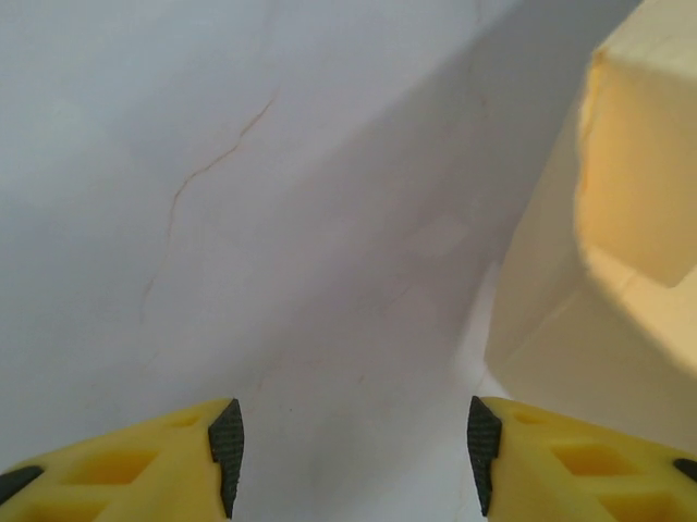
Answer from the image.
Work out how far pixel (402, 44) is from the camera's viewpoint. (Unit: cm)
roughly 22.5 cm
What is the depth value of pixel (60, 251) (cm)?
roughly 21.2 cm
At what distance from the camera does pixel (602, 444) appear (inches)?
roughly 2.7 in
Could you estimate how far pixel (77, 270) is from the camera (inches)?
roughly 8.2 in
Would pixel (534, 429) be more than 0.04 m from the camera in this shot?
yes
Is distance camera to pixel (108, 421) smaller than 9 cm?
no
